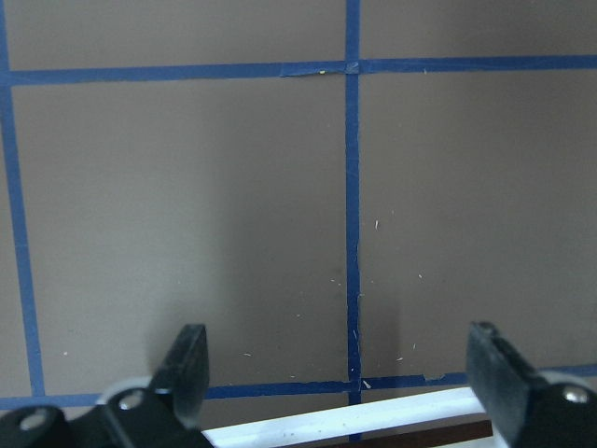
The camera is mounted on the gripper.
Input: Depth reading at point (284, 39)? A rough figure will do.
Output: About 31cm from the camera.
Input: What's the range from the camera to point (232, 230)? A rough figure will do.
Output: Looks like 32cm.
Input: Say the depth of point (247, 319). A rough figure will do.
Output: Around 33cm.
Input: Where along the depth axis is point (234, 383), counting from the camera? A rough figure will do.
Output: Roughly 33cm from the viewpoint.
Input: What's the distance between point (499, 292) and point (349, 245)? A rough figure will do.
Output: The distance is about 12cm.
